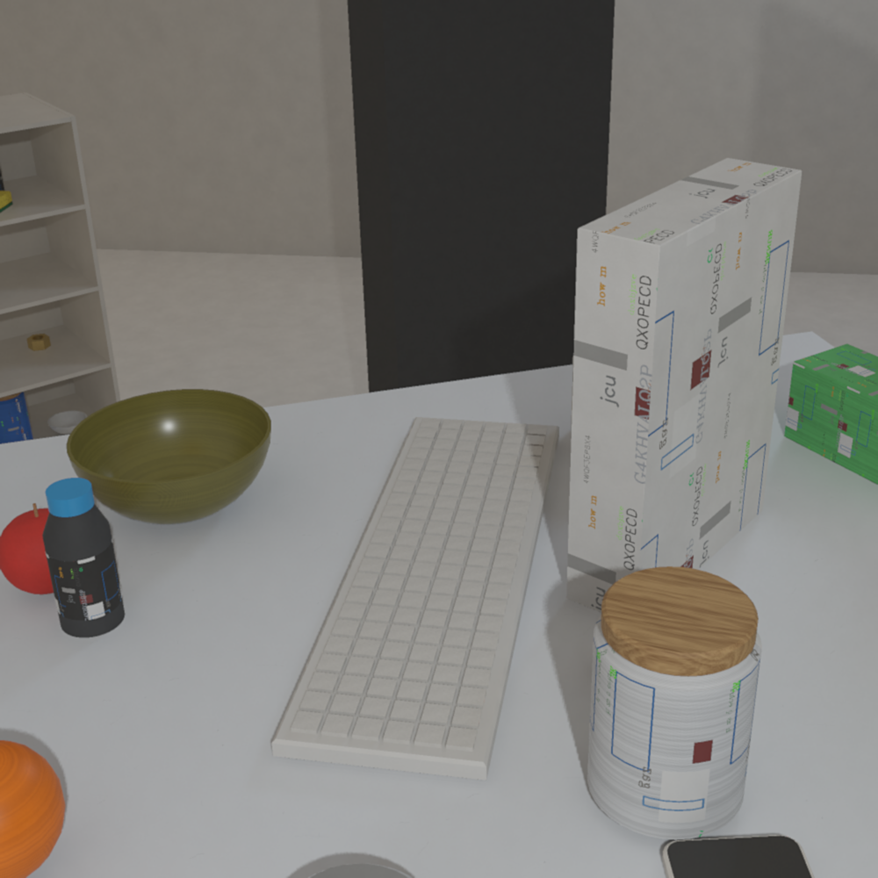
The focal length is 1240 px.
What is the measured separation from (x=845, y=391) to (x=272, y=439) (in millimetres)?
494

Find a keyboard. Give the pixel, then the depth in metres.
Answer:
(428, 607), 0.852 metres

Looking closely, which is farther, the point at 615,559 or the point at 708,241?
the point at 615,559

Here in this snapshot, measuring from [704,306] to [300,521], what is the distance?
372 millimetres

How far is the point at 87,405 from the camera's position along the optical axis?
2.634m

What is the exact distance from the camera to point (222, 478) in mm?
940

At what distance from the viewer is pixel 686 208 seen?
30.93 inches

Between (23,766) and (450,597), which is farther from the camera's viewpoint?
(450,597)

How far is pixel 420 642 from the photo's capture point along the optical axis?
0.818m

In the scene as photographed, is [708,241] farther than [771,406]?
No

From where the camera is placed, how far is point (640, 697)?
0.638m

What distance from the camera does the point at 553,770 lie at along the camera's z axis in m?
0.733

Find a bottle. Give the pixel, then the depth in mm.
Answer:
(82, 561), 830 mm

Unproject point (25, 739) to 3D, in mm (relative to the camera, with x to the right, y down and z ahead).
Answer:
(-256, 186, 767)

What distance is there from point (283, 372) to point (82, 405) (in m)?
0.646

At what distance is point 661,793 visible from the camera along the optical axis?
66.1cm

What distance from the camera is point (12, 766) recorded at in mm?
646

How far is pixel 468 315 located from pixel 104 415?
0.985 metres

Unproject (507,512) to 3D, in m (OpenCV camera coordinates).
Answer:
(0.053, 0.057, 0.960)
